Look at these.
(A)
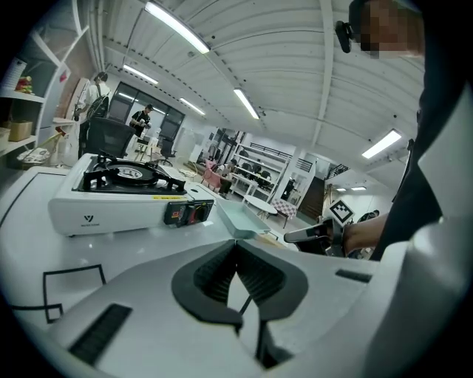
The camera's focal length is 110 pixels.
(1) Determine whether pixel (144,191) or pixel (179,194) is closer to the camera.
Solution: Pixel (144,191)
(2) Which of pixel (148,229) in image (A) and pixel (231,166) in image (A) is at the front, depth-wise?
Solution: Pixel (148,229) in image (A)
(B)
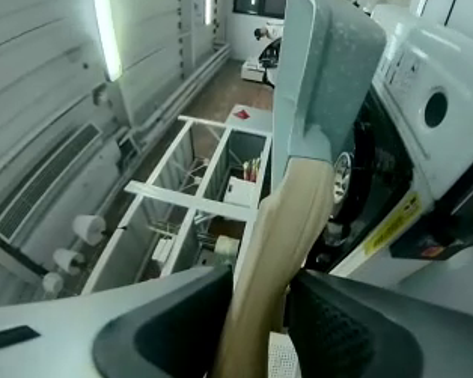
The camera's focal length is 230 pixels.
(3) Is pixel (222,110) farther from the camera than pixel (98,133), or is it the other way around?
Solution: Pixel (222,110)
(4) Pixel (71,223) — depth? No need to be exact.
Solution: About 1.9m
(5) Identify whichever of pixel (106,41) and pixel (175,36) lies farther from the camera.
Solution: Pixel (175,36)
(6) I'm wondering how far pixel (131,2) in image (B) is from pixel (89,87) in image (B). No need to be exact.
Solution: About 1.2m
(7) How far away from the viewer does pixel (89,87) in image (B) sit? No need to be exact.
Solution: About 2.0m
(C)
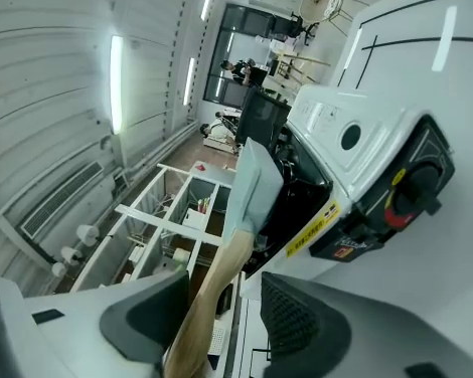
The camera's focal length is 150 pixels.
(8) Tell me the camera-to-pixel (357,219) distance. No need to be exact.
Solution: About 0.1m
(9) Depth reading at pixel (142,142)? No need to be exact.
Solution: About 2.9m
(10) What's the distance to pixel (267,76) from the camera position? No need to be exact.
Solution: About 2.1m
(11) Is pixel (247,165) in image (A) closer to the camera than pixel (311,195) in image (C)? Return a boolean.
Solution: False
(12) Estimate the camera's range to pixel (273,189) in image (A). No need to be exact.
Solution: About 3.5m
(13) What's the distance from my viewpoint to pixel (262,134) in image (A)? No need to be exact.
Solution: About 4.2m
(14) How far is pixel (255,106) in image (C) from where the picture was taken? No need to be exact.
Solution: About 1.2m
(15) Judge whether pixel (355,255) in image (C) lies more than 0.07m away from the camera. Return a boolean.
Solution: True
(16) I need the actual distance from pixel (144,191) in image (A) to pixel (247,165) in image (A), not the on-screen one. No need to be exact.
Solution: About 4.1m
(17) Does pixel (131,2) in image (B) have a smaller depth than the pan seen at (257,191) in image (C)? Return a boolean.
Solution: False
